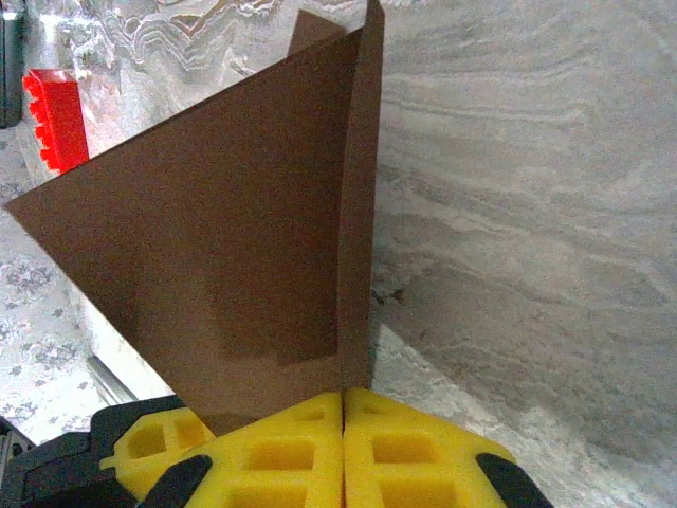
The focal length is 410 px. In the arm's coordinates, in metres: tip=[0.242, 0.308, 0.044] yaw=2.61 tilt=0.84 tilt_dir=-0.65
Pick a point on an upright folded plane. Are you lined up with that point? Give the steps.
Upright folded plane: at (233, 243)
Spot straight below the gripper: (419, 362)
Gap right in the picture ≈ -0.024 m
Gap up in the picture ≈ 0.037 m
Picture right, in the arm's axes = (cos(yaw), sin(yaw)) = (cos(2.61), sin(2.61)) = (-0.862, 0.507)
Picture up, in the arm's axes = (-sin(yaw), cos(yaw)) = (-0.507, -0.862)
Move = gap right × picture right + gap up × picture up = -0.024 × (-0.862, 0.507) + 0.037 × (-0.507, -0.862) = (0.002, -0.044) m
Target = tip + move = (0.242, 0.308) + (0.002, -0.044) = (0.244, 0.264) m
Length of the move = √(0.002² + (-0.044)²) = 0.044 m
Lined up (within 0.02 m)? 0.044 ≥ 0.02, so no
